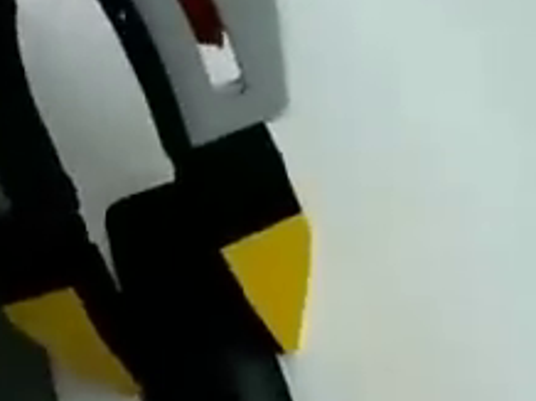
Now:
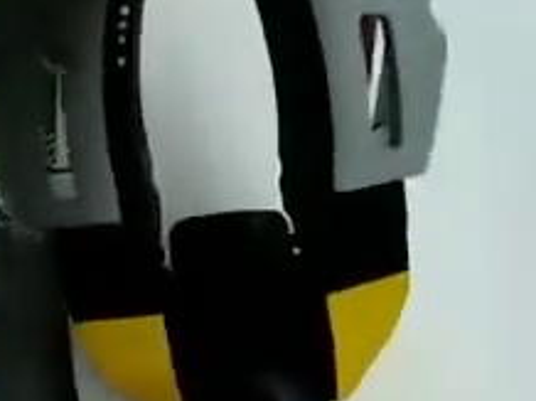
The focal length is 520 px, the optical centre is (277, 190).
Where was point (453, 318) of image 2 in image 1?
[420, 268]
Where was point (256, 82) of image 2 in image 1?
hidden
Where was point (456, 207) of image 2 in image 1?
[416, 149]
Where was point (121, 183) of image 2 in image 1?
[6, 180]
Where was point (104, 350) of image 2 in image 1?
[40, 337]
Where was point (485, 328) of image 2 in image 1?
[458, 275]
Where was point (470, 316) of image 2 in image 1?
[440, 263]
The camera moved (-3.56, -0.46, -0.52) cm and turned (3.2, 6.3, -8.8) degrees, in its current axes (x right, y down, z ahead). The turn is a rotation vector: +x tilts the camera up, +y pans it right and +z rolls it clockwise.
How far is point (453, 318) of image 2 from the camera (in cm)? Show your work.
In image 1: (420, 268)
Lens distortion: too large to triangulate
Estimated depth: about 15.9 cm
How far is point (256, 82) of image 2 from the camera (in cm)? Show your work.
In image 1: hidden, so can't triangulate
Estimated depth: about 20.4 cm
